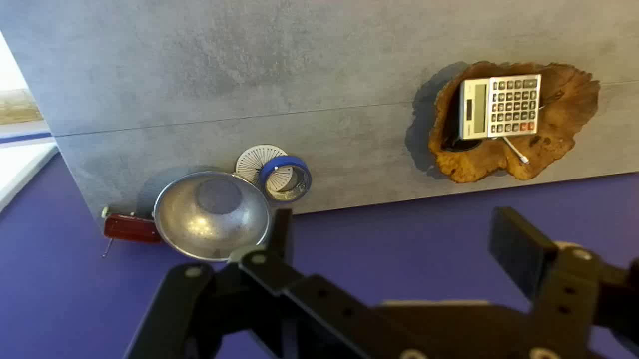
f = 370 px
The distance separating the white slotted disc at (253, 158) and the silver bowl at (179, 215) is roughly 169 millimetres.
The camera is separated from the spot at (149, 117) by 605 millimetres.
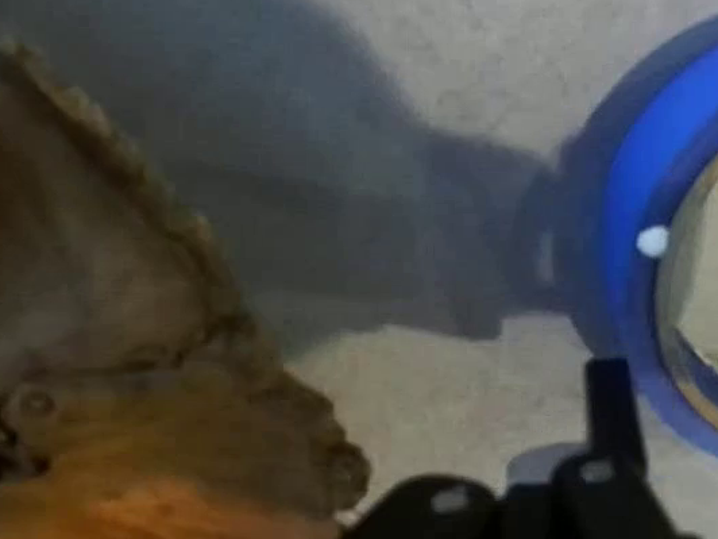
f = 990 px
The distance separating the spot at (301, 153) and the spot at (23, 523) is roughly 94 millimetres.
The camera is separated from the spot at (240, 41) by 187 millimetres.
